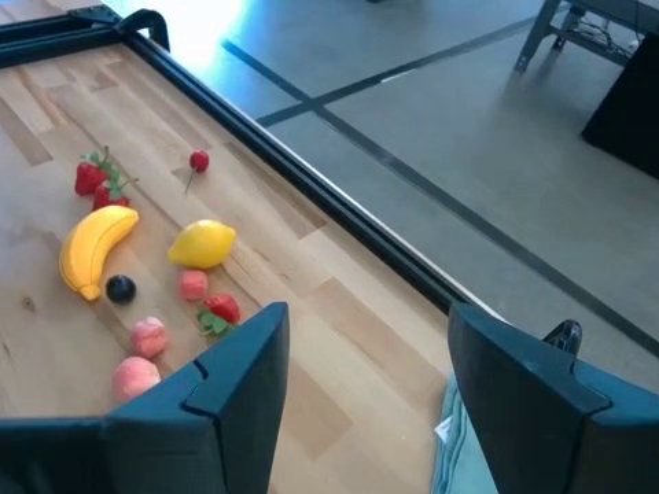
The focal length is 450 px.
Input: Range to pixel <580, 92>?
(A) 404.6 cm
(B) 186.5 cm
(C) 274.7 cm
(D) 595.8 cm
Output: C
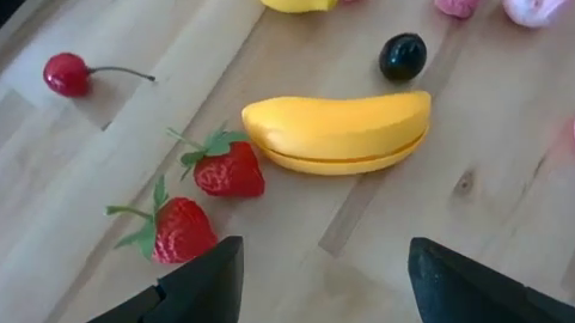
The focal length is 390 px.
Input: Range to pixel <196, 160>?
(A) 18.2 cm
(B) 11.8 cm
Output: A
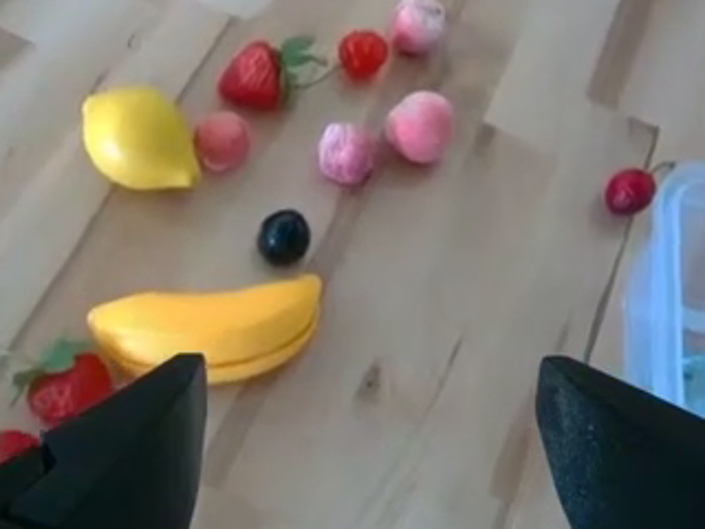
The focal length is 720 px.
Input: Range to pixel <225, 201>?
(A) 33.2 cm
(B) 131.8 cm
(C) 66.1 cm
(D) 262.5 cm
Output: A
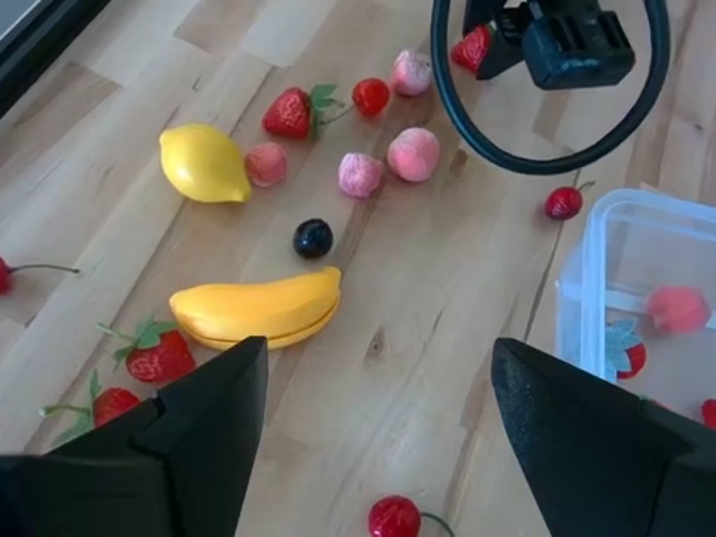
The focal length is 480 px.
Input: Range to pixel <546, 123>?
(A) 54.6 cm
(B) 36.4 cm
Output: B
